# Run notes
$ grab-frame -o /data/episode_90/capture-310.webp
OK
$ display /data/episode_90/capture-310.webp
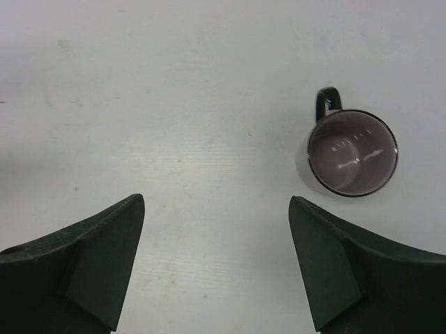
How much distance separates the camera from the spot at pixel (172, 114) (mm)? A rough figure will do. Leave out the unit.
383
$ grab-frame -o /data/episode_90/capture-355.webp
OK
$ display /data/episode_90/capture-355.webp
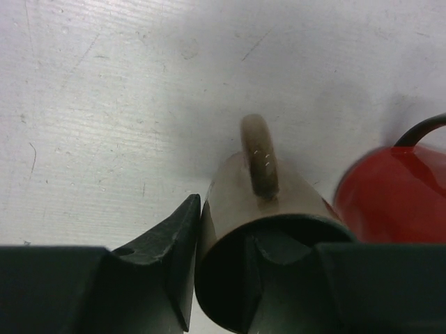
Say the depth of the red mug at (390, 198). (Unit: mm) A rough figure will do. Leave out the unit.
143
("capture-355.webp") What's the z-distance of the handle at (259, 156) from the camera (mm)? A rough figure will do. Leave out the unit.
91
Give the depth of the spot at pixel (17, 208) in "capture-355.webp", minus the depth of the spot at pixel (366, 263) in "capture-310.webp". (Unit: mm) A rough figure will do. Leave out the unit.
107
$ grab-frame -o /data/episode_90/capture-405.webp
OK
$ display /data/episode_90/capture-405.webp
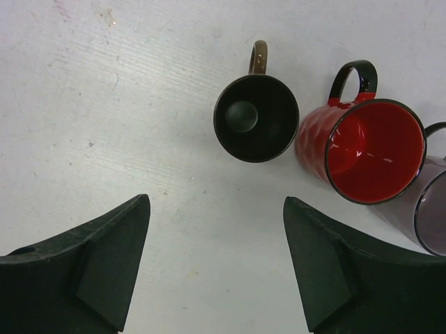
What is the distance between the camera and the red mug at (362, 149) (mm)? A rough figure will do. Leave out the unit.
296
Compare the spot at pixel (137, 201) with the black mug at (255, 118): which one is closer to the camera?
spot at pixel (137, 201)
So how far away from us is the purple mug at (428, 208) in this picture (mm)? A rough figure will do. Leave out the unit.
309
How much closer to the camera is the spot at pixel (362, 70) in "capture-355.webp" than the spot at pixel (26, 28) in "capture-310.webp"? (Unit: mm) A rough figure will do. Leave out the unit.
263
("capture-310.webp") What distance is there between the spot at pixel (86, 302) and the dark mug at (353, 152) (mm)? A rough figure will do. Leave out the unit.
341
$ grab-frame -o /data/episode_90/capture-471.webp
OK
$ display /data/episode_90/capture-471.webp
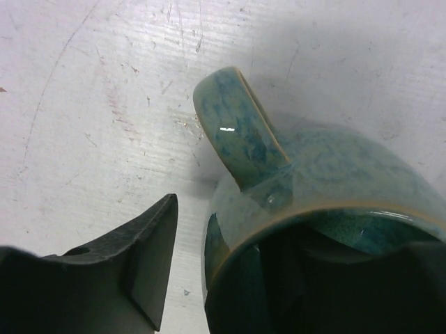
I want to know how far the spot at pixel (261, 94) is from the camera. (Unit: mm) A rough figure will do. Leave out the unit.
148
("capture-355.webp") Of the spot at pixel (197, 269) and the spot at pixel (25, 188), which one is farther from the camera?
spot at pixel (25, 188)
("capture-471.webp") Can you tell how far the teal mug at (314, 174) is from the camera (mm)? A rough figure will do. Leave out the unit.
88
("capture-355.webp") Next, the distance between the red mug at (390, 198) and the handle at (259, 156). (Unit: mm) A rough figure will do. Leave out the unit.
95
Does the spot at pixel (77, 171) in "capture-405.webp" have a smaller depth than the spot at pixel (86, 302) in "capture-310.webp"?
nope
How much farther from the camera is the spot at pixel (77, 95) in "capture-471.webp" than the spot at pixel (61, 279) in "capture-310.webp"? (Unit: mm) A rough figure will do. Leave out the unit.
87
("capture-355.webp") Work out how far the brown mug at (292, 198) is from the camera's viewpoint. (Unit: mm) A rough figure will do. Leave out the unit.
102
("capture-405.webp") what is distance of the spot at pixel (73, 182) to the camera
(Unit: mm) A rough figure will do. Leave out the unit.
293
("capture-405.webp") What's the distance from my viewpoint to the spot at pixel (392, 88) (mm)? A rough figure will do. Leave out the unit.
297
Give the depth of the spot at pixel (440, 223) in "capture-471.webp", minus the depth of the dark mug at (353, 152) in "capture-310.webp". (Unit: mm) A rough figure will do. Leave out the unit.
-271
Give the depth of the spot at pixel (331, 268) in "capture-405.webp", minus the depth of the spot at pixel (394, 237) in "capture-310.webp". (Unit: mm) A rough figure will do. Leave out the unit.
-254
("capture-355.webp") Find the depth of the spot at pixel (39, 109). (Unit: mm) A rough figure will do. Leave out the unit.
153
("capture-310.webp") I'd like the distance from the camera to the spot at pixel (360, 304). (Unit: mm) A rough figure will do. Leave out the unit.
74
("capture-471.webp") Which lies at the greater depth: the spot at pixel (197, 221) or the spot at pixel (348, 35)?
spot at pixel (197, 221)
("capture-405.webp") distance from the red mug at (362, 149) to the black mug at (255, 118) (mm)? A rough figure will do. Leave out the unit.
122
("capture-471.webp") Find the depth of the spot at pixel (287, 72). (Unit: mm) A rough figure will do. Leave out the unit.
143
